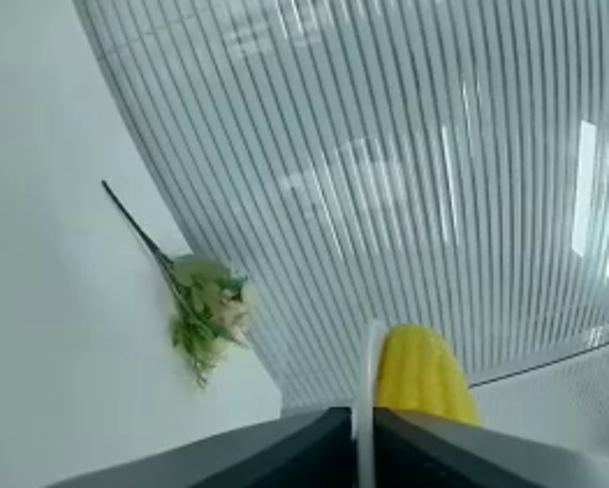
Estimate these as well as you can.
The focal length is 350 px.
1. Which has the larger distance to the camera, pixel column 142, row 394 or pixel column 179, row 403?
pixel column 179, row 403
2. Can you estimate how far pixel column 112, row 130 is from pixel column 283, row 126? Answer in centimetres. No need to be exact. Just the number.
24
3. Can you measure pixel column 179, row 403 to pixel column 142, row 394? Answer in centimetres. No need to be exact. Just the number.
7
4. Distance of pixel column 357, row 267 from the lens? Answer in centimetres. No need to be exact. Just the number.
61
